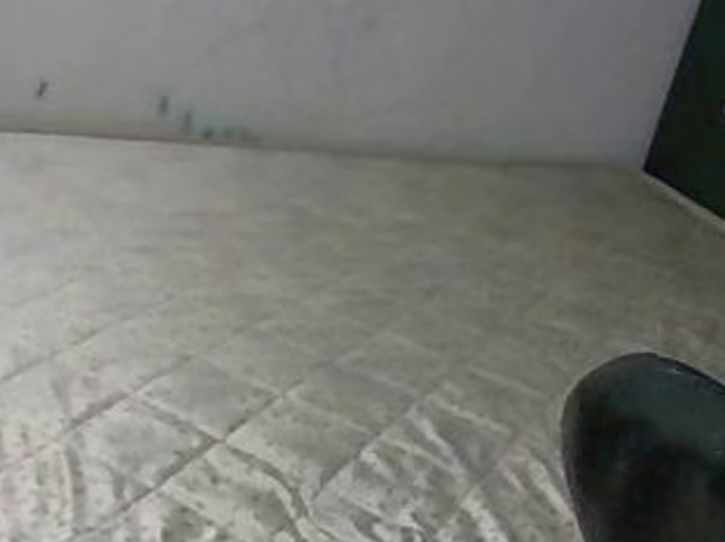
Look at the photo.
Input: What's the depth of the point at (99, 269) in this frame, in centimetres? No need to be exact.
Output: 99 cm.
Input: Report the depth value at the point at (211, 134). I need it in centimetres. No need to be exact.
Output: 146 cm.
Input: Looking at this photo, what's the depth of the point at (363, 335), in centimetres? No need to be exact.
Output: 97 cm.
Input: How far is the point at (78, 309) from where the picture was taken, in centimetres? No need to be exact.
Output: 91 cm.
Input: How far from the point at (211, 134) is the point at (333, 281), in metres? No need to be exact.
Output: 0.48 m.
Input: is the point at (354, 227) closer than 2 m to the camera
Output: Yep.
